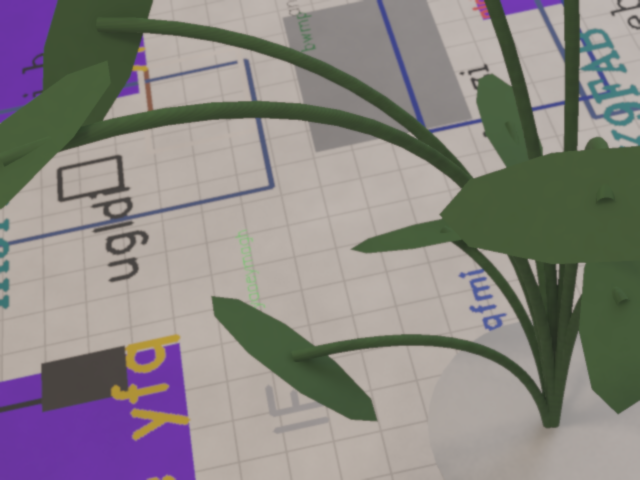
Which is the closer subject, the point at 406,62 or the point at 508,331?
the point at 508,331

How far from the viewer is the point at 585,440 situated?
1.405ft

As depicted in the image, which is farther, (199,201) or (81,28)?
(199,201)

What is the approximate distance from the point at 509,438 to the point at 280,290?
0.20 meters

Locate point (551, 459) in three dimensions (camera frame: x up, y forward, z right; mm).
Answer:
(-85, 425, 89)

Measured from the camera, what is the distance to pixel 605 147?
23.6 centimetres

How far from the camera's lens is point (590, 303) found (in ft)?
1.04

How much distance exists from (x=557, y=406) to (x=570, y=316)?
0.216 feet

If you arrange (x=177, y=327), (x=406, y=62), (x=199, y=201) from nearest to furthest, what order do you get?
(x=177, y=327), (x=199, y=201), (x=406, y=62)

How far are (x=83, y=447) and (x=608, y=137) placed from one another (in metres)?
0.34

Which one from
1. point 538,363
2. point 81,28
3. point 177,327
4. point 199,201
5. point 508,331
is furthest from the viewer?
point 199,201

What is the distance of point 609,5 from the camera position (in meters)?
0.72

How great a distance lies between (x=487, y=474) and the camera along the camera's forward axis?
0.42 m

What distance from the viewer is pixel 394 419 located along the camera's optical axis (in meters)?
0.55

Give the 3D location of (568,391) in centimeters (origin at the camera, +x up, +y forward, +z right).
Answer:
(-6.1, 44.3, 10.0)

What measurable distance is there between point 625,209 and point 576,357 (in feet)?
0.79

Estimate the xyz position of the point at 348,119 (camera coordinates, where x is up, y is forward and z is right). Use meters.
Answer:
(0.029, 0.263, 0.007)

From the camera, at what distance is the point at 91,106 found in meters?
0.24

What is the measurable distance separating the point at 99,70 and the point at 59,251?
1.344 feet

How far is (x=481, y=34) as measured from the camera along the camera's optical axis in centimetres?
71.4

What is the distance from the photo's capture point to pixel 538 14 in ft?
2.36

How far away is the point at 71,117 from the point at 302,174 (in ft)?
1.39
